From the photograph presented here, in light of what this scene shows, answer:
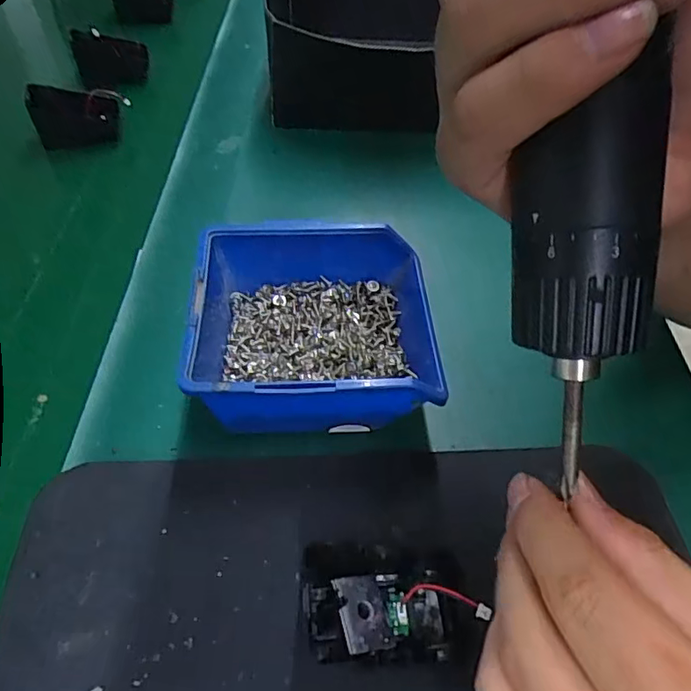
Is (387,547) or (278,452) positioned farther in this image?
(278,452)

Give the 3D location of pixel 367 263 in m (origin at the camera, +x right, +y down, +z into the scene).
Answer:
(0.013, -0.048, 0.315)

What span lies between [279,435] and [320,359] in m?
0.05

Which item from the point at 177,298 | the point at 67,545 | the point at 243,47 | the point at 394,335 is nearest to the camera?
the point at 67,545

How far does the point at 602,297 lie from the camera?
0.415 feet

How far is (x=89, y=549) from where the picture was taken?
0.24 m

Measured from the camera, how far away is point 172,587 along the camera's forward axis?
0.23m

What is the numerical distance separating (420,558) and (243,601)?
79 millimetres

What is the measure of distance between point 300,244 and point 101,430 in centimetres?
14.6

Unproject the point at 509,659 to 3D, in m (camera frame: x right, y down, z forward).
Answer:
(0.043, 0.083, 0.143)

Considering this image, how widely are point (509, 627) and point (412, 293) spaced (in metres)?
0.19

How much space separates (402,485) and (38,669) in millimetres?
169

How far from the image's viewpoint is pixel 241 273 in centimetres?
31.4

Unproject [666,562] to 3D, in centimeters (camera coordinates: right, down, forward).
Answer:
(8.6, 5.8, 14.4)

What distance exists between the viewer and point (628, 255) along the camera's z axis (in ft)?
0.41

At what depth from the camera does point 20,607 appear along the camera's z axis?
22.5 centimetres

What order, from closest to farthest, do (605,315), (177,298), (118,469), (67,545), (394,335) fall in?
(605,315) < (67,545) < (118,469) < (394,335) < (177,298)

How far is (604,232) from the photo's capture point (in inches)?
4.84

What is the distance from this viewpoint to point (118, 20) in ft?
1.98

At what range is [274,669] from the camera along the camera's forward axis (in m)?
0.22

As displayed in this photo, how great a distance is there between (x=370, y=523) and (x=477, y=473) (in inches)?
2.37

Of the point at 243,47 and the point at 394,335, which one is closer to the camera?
the point at 394,335

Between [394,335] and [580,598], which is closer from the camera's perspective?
[580,598]
